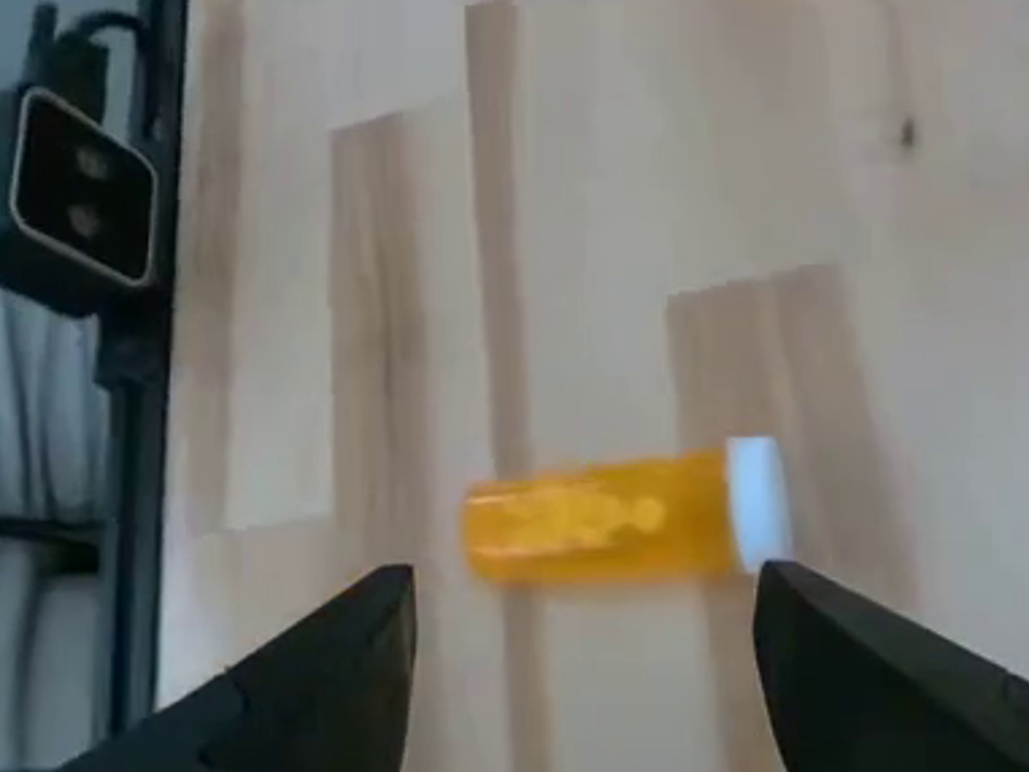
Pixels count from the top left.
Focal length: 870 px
To reach the horizontal middle of the picture, the white cap located at (x=754, y=452) must slide left.
Shifting the white cap located at (x=754, y=452) onto where the small orange medicine bottle located at (x=660, y=516) is means going, along the camera's axes, 0.017 m left, 0.013 m down and 0.005 m forward.
